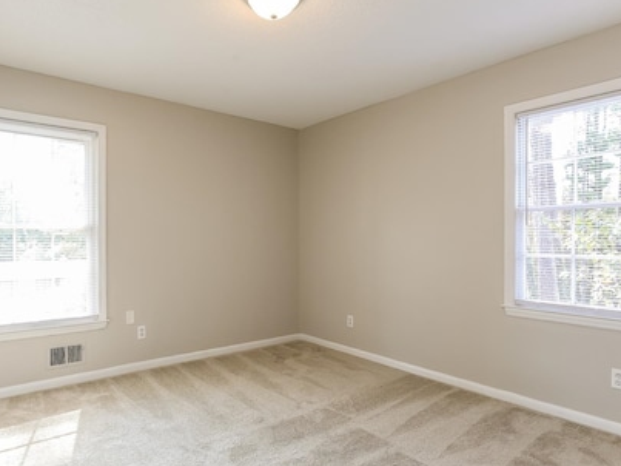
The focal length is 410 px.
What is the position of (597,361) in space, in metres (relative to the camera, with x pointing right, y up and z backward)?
(1.84, -0.85, -2.94)

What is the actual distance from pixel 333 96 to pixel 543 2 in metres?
1.78

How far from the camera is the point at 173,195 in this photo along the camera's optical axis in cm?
392

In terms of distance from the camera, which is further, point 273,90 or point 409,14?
point 273,90

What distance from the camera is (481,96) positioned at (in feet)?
11.5

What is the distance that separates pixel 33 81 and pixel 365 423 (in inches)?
142

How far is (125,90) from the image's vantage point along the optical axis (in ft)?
11.7

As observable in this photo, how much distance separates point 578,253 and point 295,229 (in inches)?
111

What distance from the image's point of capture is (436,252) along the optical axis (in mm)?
3767

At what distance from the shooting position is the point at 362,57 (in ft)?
10.5

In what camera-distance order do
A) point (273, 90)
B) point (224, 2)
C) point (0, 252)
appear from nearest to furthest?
1. point (224, 2)
2. point (0, 252)
3. point (273, 90)

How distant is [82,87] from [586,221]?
3.96m

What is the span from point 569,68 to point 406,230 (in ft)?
5.43

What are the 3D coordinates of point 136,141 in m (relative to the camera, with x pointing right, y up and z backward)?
(-1.62, 0.85, -3.66)

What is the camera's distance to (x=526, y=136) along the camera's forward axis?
3.31 meters

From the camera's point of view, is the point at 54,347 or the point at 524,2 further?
the point at 54,347

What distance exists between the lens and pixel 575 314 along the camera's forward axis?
3043mm

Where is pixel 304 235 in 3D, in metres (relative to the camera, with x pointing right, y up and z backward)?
(-0.11, -0.03, -5.01)

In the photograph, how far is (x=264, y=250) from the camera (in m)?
4.70

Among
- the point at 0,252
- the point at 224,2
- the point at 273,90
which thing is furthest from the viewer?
the point at 273,90

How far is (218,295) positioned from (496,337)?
2.57m

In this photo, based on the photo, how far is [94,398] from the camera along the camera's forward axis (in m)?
2.95

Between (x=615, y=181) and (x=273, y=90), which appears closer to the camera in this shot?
(x=615, y=181)
